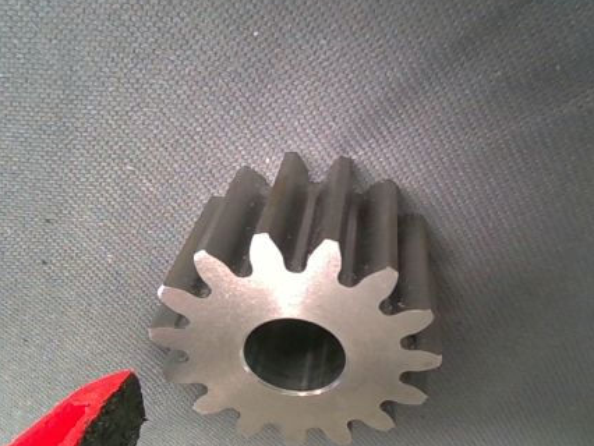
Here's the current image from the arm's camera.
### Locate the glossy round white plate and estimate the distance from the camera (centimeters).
The camera can't see the glossy round white plate from here.

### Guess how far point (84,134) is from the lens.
Somewhere near 8.9 centimeters.

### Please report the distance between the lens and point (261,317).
Its depth is about 7.2 centimeters.

